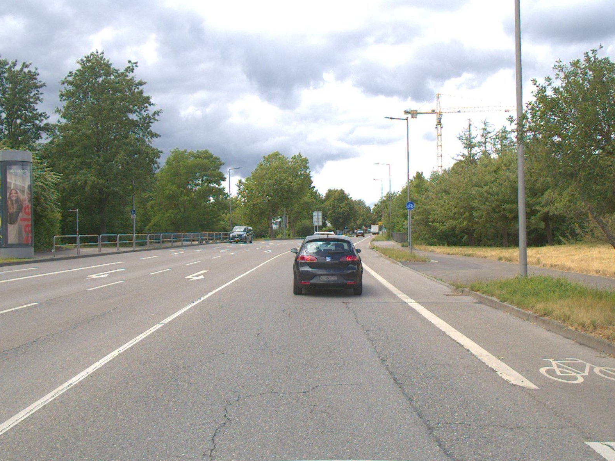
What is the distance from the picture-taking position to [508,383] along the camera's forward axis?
21.7 feet

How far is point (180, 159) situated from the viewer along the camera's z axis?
79019 mm

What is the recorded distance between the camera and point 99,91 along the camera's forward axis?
179 feet

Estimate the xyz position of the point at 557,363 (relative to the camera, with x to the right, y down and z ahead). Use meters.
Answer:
(2.97, 1.51, 7.47)

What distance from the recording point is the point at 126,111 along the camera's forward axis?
50074mm

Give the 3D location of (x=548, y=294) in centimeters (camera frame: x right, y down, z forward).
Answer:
(461, 117, 1200)

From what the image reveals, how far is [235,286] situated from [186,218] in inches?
2368

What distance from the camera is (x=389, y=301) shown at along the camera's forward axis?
14.1 m

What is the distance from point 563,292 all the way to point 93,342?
8.39 metres

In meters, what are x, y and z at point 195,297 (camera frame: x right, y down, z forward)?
(-2.65, 1.51, 14.94)

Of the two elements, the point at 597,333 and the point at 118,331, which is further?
the point at 118,331

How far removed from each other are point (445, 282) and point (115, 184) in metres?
35.3

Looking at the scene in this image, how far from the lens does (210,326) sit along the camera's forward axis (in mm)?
10319

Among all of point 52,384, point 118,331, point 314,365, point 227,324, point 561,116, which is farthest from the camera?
point 227,324

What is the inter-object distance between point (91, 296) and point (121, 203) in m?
34.9

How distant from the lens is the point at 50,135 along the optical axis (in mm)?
49972

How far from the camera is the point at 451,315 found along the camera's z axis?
38.3 feet

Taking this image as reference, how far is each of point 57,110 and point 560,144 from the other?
2093 inches

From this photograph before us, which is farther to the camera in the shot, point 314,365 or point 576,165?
point 576,165

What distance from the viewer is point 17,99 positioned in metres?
52.5

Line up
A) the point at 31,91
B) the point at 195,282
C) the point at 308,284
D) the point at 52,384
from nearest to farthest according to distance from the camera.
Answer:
the point at 52,384 < the point at 308,284 < the point at 195,282 < the point at 31,91

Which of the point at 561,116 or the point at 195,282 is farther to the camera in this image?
the point at 195,282

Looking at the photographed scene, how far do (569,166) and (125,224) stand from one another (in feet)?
182
